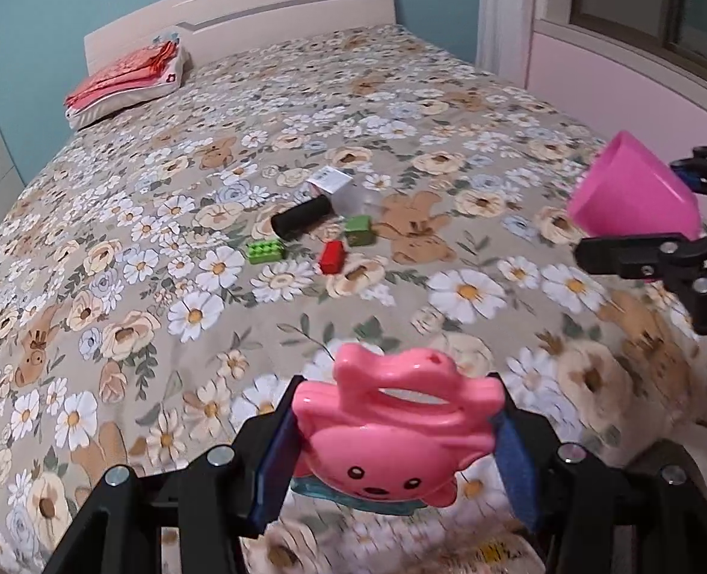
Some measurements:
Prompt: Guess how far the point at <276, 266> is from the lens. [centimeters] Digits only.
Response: 46.3

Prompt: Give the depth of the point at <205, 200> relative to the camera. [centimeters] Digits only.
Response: 59.8

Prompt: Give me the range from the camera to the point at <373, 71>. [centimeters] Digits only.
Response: 106.8

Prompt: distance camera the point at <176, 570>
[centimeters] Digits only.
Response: 23.9

